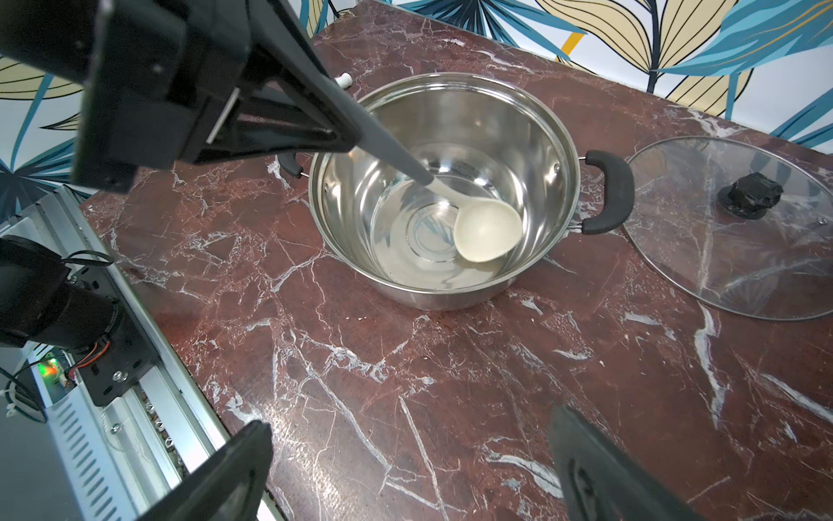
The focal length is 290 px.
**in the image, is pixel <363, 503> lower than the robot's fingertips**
yes

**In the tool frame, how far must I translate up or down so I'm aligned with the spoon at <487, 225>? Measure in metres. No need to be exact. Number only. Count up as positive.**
-0.03

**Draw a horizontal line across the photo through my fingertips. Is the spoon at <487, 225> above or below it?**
above

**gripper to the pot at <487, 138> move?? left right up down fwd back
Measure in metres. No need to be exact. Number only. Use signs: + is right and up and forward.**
[0.09, 0.05, 0.32]

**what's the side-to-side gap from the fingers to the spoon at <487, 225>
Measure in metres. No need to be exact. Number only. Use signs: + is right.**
0.09

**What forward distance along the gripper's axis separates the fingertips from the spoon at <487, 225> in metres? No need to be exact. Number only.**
0.26

